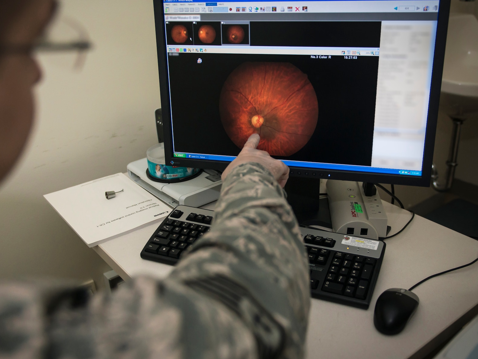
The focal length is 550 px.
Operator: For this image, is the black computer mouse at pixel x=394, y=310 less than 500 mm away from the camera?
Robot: no
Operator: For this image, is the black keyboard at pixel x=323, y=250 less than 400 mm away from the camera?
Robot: no
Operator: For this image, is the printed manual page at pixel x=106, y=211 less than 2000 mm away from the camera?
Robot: yes
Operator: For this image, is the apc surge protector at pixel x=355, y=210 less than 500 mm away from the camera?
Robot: no
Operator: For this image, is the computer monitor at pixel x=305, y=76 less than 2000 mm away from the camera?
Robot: yes
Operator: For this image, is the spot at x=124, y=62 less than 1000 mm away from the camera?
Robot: no
